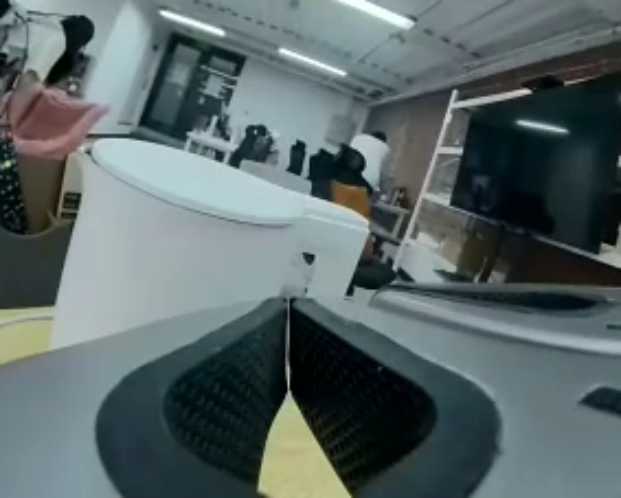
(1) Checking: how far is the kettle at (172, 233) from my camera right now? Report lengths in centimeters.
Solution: Roughly 14.4 cm.
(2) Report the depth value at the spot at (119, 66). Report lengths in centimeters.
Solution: The depth is 393.6 cm.
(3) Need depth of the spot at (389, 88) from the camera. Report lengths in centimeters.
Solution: About 482.6 cm from the camera.
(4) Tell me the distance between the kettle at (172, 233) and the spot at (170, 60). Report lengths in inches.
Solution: 216.6 in or so.
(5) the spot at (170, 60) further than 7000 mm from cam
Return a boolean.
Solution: false
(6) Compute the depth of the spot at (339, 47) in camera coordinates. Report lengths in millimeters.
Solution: The spot at (339, 47) sits about 4474 mm away.
